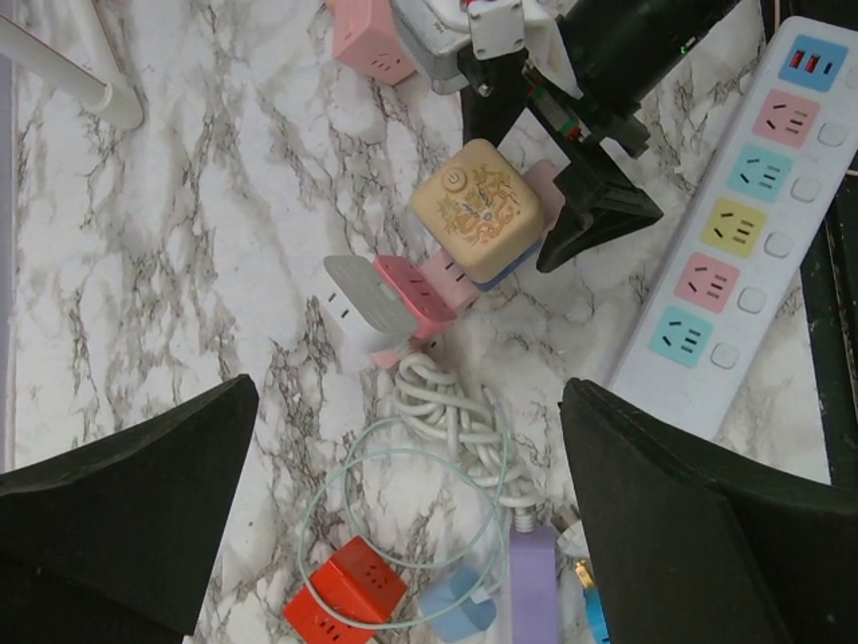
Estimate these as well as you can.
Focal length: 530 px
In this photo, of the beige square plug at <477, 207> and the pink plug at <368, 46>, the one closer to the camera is the beige square plug.
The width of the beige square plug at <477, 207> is 5.5 centimetres.
